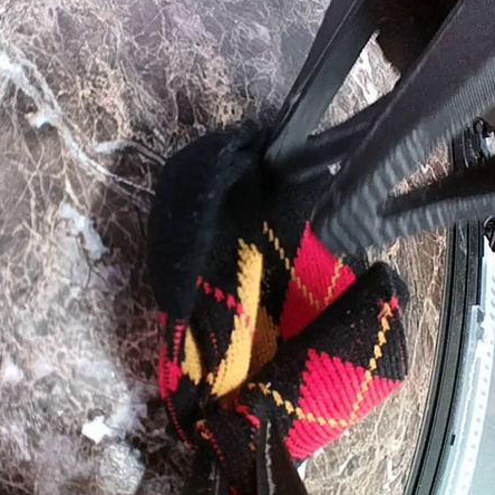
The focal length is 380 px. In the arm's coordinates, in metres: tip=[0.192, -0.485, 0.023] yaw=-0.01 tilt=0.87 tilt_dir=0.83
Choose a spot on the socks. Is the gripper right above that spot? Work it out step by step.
Socks: pixel (332, 360)
Going straight down, the gripper lands at: (217, 432)
Gap right in the picture ≈ 0.015 m
Gap up in the picture ≈ 0.022 m
Picture right, in the arm's axes = (cos(yaw), sin(yaw)) = (cos(-0.01), sin(-0.01)) = (1.000, -0.010)
Picture up, in the arm's axes = (-sin(yaw), cos(yaw)) = (0.010, 1.000)
Move = gap right × picture right + gap up × picture up = 0.015 × (1.000, -0.010) + 0.022 × (0.010, 1.000) = (0.015, 0.022) m
Target = tip + move = (0.192, -0.485) + (0.015, 0.022) = (0.207, -0.463) m
Distance to move = √(0.015² + 0.022²) = 0.027 m
Lined up (within 0.02 m)? 0.027 ≥ 0.02, so no
